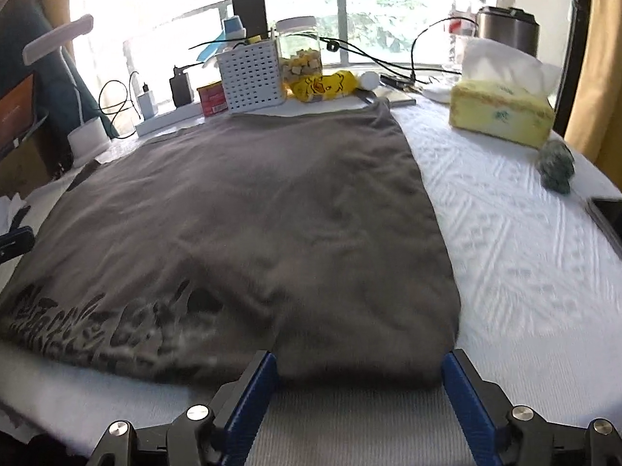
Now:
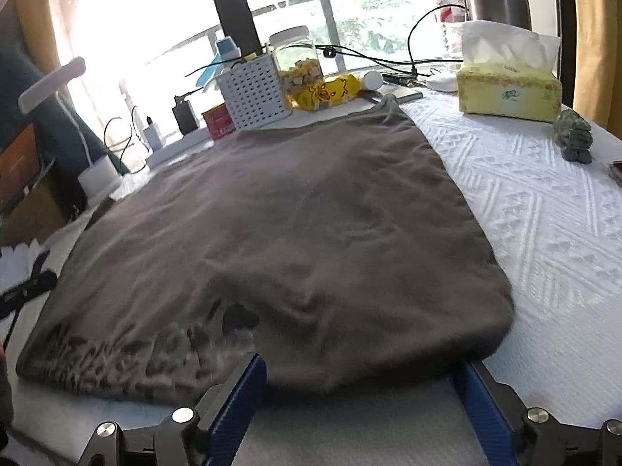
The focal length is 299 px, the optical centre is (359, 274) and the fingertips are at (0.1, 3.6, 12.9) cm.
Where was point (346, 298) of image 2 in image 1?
[304, 297]
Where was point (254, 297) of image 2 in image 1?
[220, 283]
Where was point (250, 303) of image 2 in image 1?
[216, 289]
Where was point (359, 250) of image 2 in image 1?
[324, 251]
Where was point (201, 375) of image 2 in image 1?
[162, 351]
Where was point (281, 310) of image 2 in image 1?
[243, 300]
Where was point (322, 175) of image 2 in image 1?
[301, 171]
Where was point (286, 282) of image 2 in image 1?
[251, 273]
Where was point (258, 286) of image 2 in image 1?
[224, 273]
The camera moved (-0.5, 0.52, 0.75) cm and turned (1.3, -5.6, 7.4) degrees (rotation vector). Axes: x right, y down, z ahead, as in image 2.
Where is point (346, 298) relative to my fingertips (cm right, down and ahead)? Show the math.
Match in image 1: (304, 297)
Lens distortion: small
With the camera's turn undone = (304, 297) rotated by (-1.3, 5.6, -7.4) degrees = (337, 308)
Disparity in y = 308 - 298 = 10 px
Pixels from centre = 308 - 274 = 34 px
Depth = (focal length * move down - pixels from centre * move ahead) / disparity = (299 * 0.52 - 34 * 0.75) / 10 = (155.48 - 25.5) / 10 = 129.98 / 10 = 13.0 cm
Right of the camera = (x - centre x) * depth / focal length = (346 - 359) * 13.0 / 299 = -0.6 cm
Down from the camera = (y - centre y) * depth / focal length = (298 - 274) * 13.0 / 299 = 1.0 cm
From the fingertips = (right, down, depth) - fingertips = (-0.6, 1.0, 13.0) - (0.1, 3.6, 12.9) = (-0.7, -2.6, 0.1) cm
Between the fingers? no
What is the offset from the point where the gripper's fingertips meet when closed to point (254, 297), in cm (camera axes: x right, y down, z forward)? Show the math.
Match in image 1: (220, 283)
Lens distortion: small
With the camera's turn undone = (220, 283) rotated by (-1.3, 5.6, -7.4) degrees = (256, 305)
Disparity in y = 305 - 297 = 8 px, too small to triangulate
Depth by eye ≈ 15.7 cm
Right of the camera ≈ -5.8 cm
Down from the camera ≈ 1.3 cm
From the fingertips = (right, down, depth) - fingertips = (-5.8, 1.3, 15.7) - (0.1, 3.6, 12.9) = (-5.9, -2.3, 2.8) cm
Between the fingers? no
